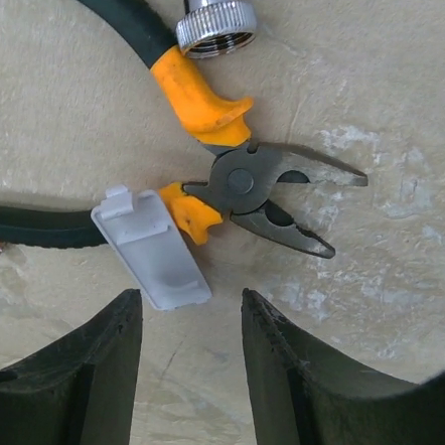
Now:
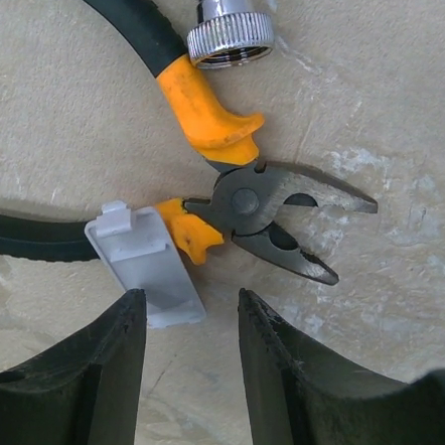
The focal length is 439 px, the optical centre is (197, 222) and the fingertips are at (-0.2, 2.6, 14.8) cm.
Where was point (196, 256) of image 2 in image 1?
[198, 236]
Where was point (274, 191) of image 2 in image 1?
[267, 170]
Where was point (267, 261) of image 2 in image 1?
[266, 238]
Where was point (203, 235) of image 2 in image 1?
[203, 215]
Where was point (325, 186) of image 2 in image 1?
[315, 162]
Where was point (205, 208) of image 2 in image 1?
[203, 190]
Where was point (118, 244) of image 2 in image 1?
[123, 226]
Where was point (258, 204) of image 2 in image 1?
[252, 183]
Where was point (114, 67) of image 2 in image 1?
[112, 63]
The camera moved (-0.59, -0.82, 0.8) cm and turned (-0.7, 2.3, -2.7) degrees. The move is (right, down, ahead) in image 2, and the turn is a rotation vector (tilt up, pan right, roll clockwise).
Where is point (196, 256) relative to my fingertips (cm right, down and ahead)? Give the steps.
In image 1: (198, 236)
Lens distortion: small
Without the rotation = (198, 236) rotated by (0.7, -2.3, 2.7) degrees = (180, 230)
Disparity in y = 230 - 256 = -26 px
Pixels from centre = 230 - 222 = 8 px
Depth = (focal length × move down - pixels from centre × move ahead) / disparity = (439 × (-0.82) - 8 × 0.8) / (-26) = (-359.98 - 6.4) / (-26) = -366.38 / (-26) = 14.1 cm
Right of the camera = (x - centre x) × depth / focal length = (196 - 197) × 14.1 / 439 = 0.0 cm
Down from the camera = (y - centre y) × depth / focal length = (256 - 222) × 14.1 / 439 = 1.1 cm
From the fingertips = (right, down, depth) - fingertips = (0.0, 1.1, 14.1) - (-0.2, 2.6, 14.8) = (0.2, -1.5, -0.7) cm
Would the fingertips close on that exact spot? maybe
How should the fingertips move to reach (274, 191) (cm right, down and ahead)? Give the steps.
In image 1: (267, 170)
Lens distortion: small
Without the rotation = (267, 170) rotated by (0.7, -2.3, 2.7) degrees = (252, 168)
Disparity in y = 168 - 191 = -23 px
Pixels from centre = 168 - 222 = -54 px
Depth = (focal length × move down - pixels from centre × move ahead) / disparity = (439 × (-0.82) - (-54) × 0.8) / (-23) = (-359.98 - (-43.2)) / (-23) = -316.78 / (-23) = 13.8 cm
Right of the camera = (x - centre x) × depth / focal length = (274 - 197) × 13.8 / 439 = 2.4 cm
Down from the camera = (y - centre y) × depth / focal length = (191 - 222) × 13.8 / 439 = -1.0 cm
From the fingertips = (right, down, depth) - fingertips = (2.4, -1.0, 13.8) - (-0.2, 2.6, 14.8) = (2.6, -3.6, -1.0) cm
Would the fingertips close on that exact spot? no
